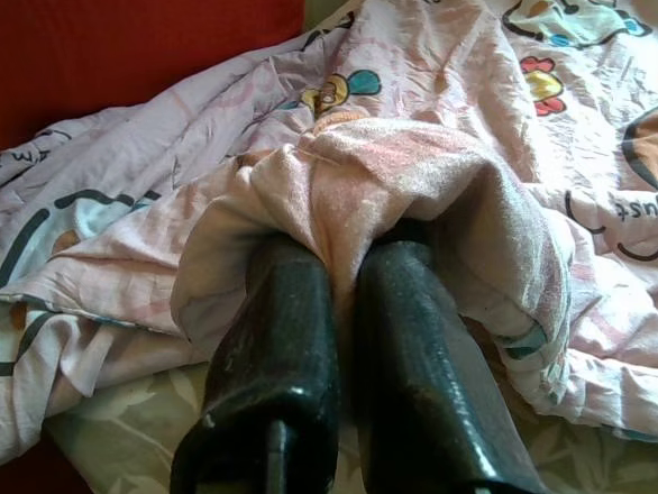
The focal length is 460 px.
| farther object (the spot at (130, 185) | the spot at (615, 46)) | the spot at (615, 46) |
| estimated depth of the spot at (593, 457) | 303 mm |
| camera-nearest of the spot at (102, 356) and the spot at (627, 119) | the spot at (102, 356) |
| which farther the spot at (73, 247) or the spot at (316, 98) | the spot at (316, 98) |
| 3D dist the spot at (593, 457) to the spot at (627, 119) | 402 mm |
